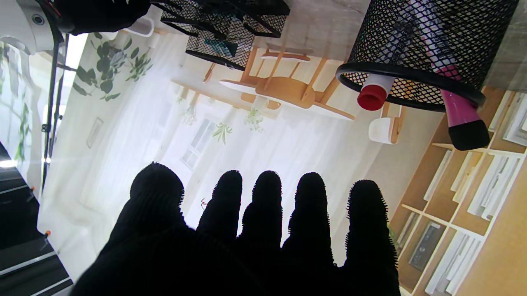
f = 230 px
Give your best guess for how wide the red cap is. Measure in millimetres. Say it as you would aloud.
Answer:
Fourteen millimetres
